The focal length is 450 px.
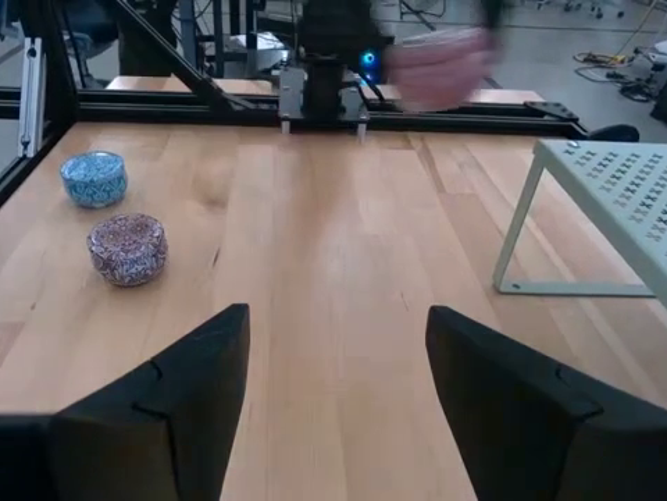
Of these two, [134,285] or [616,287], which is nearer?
[134,285]

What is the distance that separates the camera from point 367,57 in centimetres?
58.7

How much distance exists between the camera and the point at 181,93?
0.65m

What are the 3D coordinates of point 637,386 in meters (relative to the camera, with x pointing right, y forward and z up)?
(0.221, 0.345, -0.099)

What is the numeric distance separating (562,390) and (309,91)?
0.61 m

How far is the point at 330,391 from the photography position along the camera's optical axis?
1.027 ft

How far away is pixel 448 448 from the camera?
290mm

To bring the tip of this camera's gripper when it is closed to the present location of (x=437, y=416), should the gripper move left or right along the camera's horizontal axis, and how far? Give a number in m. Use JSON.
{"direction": "right", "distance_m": 0.066}

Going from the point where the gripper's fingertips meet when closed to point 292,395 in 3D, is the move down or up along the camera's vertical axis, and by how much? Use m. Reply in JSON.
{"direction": "down", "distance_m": 0.082}

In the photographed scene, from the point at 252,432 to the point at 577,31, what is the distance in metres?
5.52

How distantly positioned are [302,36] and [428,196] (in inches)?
10.06

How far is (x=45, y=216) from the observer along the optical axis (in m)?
0.43

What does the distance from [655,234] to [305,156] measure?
402 millimetres

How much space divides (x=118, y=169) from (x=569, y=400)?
470 mm

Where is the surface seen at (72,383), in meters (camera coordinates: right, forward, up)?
(-0.179, 0.296, -0.091)

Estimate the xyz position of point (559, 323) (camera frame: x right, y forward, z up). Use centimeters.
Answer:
(18.7, 38.8, -6.1)

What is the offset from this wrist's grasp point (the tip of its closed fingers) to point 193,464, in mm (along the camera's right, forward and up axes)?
(-24, -43, -15)

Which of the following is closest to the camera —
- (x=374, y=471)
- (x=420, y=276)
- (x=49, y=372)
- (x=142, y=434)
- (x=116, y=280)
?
(x=142, y=434)

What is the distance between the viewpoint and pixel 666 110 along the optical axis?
307.3 centimetres

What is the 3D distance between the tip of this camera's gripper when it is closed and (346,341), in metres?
0.25

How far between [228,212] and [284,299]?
0.14 metres

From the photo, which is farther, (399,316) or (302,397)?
(399,316)

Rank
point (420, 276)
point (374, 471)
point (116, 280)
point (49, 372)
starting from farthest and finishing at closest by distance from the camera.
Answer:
1. point (420, 276)
2. point (116, 280)
3. point (49, 372)
4. point (374, 471)

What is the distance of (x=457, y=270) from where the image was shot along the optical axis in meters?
0.43

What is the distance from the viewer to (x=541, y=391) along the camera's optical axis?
67 millimetres

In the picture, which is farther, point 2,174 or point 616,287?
point 2,174

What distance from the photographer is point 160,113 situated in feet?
2.02
